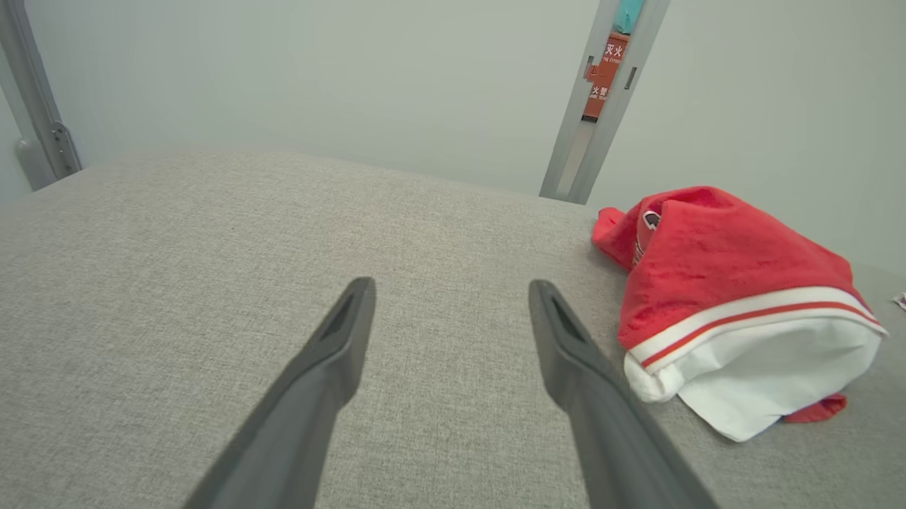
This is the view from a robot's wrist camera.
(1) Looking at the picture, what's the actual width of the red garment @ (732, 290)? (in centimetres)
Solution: 11.7 centimetres
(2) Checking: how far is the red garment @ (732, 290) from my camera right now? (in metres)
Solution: 0.208 metres
